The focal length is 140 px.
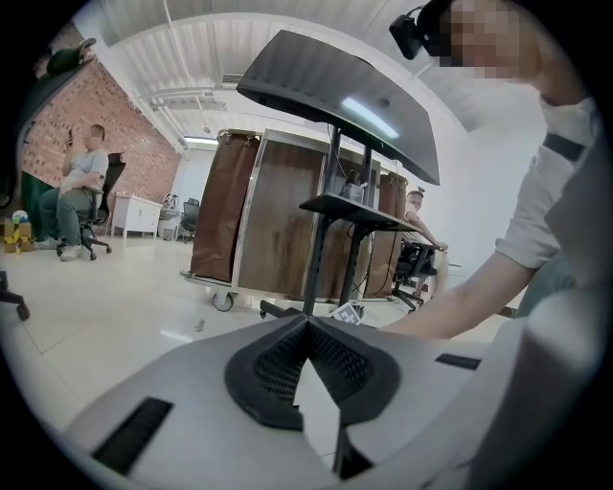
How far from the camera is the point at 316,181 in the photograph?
0.78 m

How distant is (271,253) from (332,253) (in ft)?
1.12

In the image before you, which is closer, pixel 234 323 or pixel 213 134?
pixel 234 323

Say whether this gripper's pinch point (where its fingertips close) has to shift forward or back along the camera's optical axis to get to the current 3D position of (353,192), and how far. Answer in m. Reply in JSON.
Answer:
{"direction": "forward", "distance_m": 0.365}

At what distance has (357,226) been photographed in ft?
2.34

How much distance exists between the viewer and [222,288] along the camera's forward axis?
2.321 feet

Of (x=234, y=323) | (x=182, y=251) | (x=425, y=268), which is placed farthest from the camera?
(x=182, y=251)

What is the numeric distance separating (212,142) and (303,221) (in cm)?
384.5

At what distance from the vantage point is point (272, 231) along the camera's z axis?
74.4cm

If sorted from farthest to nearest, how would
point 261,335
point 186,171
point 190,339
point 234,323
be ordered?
1. point 186,171
2. point 234,323
3. point 190,339
4. point 261,335

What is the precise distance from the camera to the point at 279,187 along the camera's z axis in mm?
742

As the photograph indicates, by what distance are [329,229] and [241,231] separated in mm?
475

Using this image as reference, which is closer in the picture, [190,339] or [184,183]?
[190,339]

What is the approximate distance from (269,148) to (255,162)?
116 millimetres

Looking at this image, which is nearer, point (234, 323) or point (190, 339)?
point (190, 339)

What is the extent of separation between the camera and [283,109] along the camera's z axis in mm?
468

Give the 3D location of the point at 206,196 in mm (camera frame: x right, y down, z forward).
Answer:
(-560, -261, 702)

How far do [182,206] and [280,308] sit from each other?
4.24 metres

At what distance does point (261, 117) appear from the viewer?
7.144ft

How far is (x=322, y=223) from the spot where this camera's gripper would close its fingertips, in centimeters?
55.8

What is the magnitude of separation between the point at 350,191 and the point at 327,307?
0.71m

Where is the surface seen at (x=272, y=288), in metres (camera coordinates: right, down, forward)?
(-0.180, 0.250, 0.754)

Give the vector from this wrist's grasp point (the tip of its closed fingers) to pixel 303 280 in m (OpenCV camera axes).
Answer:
(-0.021, 0.160, 0.676)

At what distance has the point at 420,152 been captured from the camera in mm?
672

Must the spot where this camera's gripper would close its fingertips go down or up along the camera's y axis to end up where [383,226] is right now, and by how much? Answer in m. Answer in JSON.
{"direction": "up", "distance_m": 0.125}

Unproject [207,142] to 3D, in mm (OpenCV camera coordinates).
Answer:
(-2446, -2517, 2745)

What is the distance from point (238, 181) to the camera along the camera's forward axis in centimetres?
73.5
